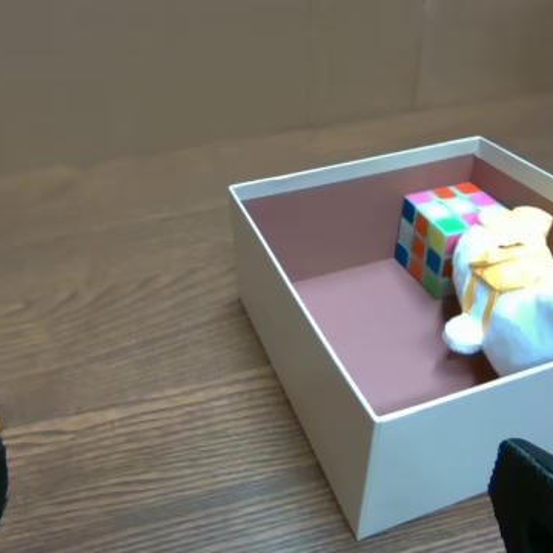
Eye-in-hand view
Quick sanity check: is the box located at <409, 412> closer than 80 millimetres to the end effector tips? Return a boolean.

False

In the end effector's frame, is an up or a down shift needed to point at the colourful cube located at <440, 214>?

Down

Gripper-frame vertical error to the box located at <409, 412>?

Down: 47 millimetres

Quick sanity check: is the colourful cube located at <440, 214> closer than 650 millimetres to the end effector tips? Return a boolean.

True

